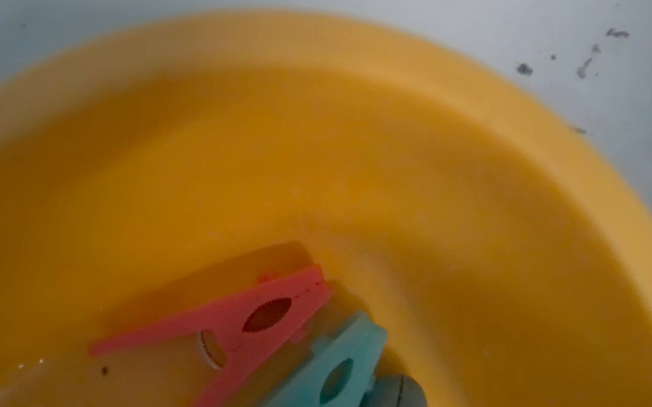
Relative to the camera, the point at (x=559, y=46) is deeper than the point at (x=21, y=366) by 0.03 m.
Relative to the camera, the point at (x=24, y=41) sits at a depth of 0.11 m.
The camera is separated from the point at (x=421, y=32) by 0.12 m.
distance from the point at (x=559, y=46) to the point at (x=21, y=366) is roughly 0.15 m
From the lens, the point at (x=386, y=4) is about 0.12 m away.
